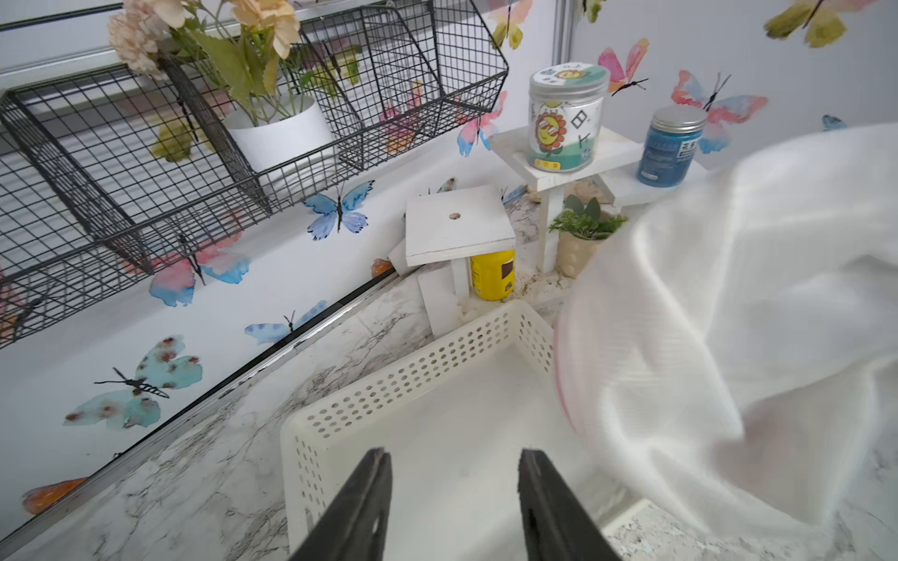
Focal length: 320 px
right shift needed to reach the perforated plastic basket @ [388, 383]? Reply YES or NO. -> NO
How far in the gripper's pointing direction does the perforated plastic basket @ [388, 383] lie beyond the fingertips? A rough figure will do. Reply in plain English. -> 10 inches along the approach axis.
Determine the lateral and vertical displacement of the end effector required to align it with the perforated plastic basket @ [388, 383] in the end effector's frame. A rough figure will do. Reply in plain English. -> Move the gripper 3 inches to the left and 8 inches down.
